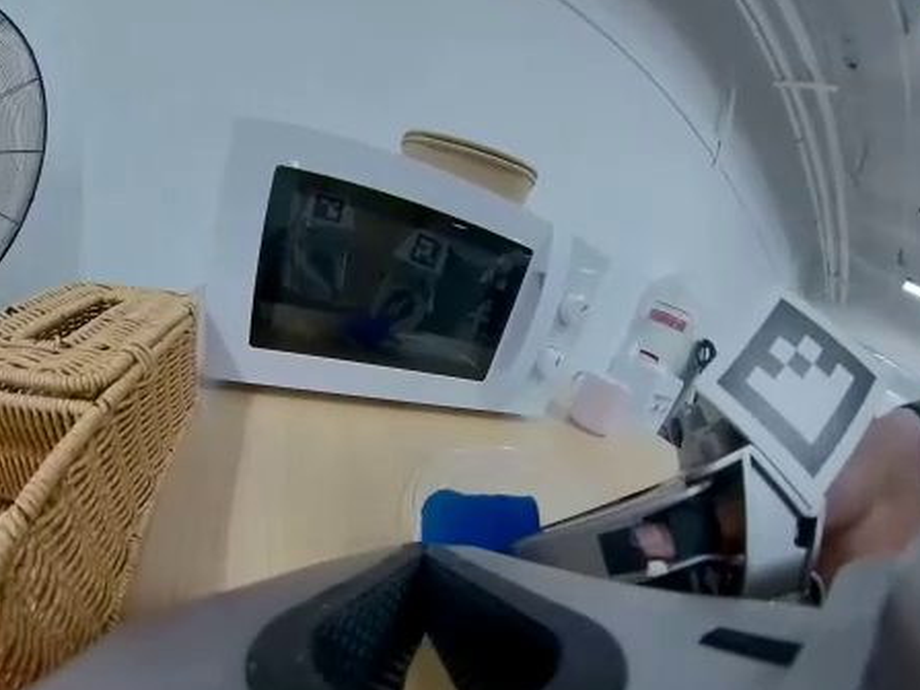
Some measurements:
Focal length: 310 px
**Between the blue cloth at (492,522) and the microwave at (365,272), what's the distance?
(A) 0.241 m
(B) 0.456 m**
(A) 0.241 m

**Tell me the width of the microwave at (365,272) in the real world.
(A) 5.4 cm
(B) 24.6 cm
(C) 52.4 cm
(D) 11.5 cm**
(B) 24.6 cm

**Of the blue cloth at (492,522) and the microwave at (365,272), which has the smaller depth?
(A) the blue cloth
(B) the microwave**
(A) the blue cloth

